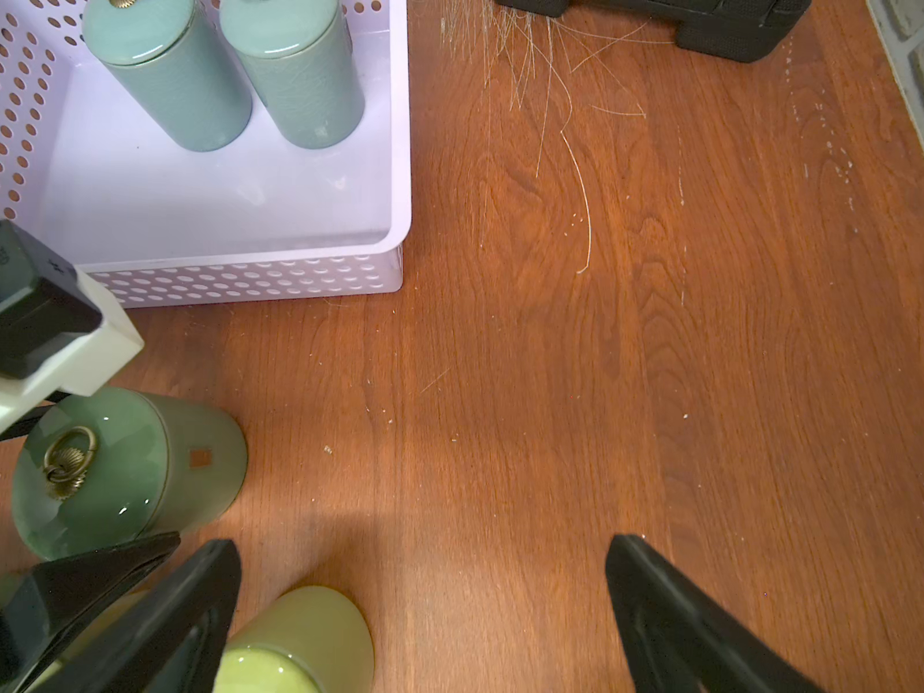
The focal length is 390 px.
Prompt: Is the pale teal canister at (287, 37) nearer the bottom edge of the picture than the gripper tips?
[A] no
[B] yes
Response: [A] no

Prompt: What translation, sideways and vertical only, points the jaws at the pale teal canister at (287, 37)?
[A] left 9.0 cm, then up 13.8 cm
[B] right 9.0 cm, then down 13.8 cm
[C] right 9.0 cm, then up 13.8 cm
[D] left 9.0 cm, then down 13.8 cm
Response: [A] left 9.0 cm, then up 13.8 cm

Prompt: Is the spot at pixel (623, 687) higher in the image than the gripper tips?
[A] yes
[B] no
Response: [B] no

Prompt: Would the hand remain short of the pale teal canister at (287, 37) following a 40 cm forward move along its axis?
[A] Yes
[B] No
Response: [B] No

